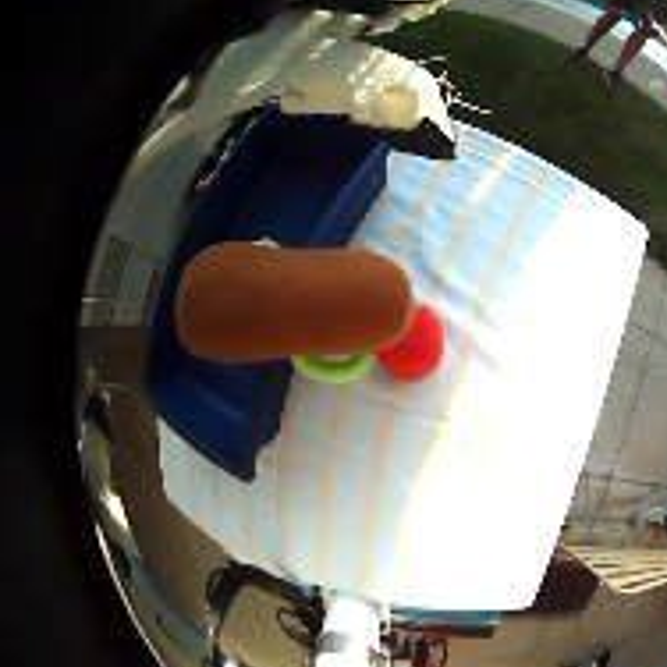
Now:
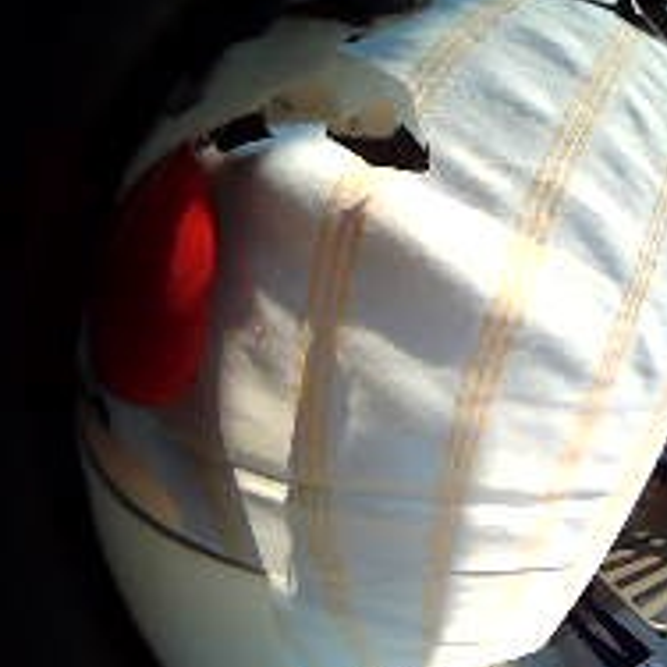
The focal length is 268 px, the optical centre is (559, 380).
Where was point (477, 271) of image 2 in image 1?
[503, 352]
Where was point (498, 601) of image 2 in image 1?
[500, 513]
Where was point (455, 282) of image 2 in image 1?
[497, 355]
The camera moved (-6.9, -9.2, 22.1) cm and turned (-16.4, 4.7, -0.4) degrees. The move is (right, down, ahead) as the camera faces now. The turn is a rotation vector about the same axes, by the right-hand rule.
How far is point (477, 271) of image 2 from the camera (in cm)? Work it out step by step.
Match in image 1: (503, 352)
Lens distortion: too large to triangulate
Depth: about 9.4 cm
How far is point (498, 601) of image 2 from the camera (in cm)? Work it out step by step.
Match in image 1: (500, 513)
Lens distortion: too large to triangulate
Depth: about 17.2 cm
